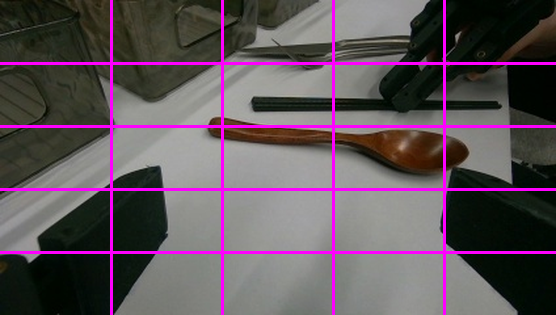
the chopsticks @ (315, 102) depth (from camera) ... 24.4 centimeters
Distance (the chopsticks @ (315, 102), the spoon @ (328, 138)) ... 4.9 centimeters
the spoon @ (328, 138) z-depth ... 20.8 centimeters
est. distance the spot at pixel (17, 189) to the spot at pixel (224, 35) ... 19.3 centimeters
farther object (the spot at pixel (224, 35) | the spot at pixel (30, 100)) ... The spot at pixel (224, 35)
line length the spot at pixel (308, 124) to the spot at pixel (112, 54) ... 16.0 centimeters
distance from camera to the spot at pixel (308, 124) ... 23.1 centimeters
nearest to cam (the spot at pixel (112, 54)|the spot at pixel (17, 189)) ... The spot at pixel (17, 189)
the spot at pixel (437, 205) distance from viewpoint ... 19.0 centimeters
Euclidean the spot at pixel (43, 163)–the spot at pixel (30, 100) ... 7.5 centimeters
